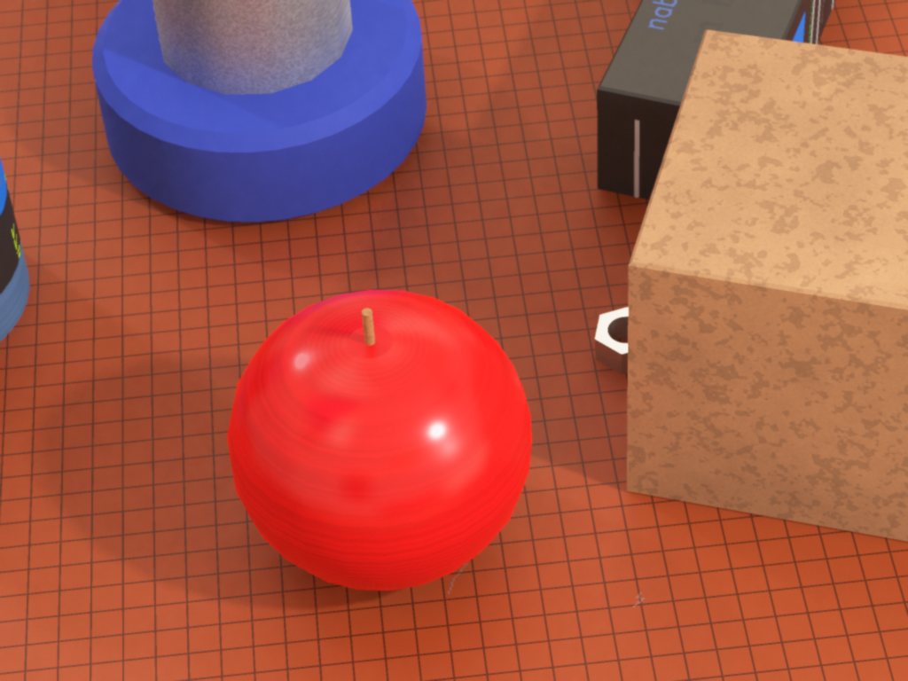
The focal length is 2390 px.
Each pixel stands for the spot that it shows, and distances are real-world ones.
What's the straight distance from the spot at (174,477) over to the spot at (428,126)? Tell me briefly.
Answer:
About 15.5 cm, straight-line.
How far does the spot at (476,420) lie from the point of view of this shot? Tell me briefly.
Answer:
Depth: 56.9 cm.
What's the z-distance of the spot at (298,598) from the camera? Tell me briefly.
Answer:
60.8 cm from the camera.
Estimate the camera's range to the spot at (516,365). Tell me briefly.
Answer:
Roughly 66.1 cm from the viewpoint.
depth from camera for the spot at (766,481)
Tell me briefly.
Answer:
Estimated at 60.9 cm.
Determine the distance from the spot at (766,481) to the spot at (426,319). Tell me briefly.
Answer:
Looks like 10.0 cm.
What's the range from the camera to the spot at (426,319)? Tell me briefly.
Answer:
58.0 cm or so.
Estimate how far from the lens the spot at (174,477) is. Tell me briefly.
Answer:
I'd say 63.8 cm.
